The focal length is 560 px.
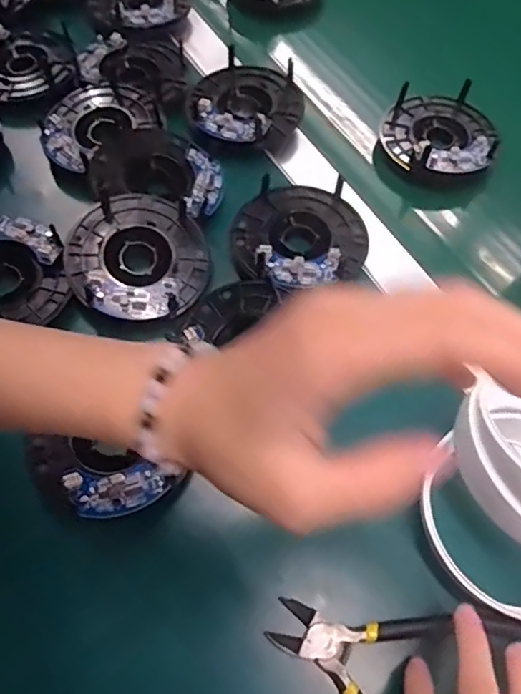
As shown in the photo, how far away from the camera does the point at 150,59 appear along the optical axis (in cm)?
51.2

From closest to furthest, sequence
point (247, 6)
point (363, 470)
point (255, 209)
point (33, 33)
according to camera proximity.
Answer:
point (363, 470)
point (255, 209)
point (33, 33)
point (247, 6)

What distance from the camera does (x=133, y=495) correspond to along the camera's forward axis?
12.81 inches

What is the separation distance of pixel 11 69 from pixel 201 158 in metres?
0.210

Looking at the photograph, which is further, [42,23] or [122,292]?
[42,23]

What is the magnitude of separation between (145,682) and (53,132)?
0.418m

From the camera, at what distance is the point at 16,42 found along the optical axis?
0.518m

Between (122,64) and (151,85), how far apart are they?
0.045m

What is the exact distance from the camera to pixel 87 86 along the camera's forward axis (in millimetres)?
497

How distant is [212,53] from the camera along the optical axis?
0.594 metres

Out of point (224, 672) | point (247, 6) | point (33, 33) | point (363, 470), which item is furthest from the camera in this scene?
point (247, 6)

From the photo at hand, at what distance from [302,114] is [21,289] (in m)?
0.281

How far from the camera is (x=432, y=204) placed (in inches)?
19.95

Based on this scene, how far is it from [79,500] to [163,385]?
0.156m

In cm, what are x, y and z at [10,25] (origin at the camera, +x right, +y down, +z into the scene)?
(-23.6, -30.3, 52.7)

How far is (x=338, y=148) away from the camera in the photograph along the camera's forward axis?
1.641 feet

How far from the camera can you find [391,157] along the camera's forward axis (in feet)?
1.602

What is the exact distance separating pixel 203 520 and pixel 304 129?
1.119 ft

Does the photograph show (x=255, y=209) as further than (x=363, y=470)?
Yes

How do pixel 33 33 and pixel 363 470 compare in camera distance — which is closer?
pixel 363 470

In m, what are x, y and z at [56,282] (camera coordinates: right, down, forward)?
(-0.148, -0.047, 0.405)

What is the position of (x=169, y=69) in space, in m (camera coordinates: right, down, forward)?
(-0.082, -0.250, 0.508)

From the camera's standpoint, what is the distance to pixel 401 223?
51.4 cm
